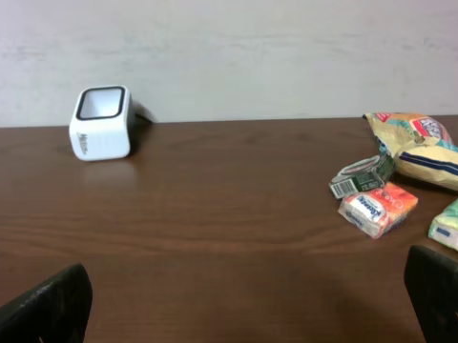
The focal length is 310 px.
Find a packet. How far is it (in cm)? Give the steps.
Pixel: (377, 209)
Endpoints: (365, 192), (396, 223)
Span in pixels = √((396 - 365)² + (223 - 192)²) = 44 px
Physical span ≈ 4.4 cm
Depth = focal length × physical span / span in pixels = 310 × 4.4 / 44 = 31.0 cm
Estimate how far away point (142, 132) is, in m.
0.587
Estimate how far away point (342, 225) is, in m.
0.351
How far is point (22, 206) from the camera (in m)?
0.406
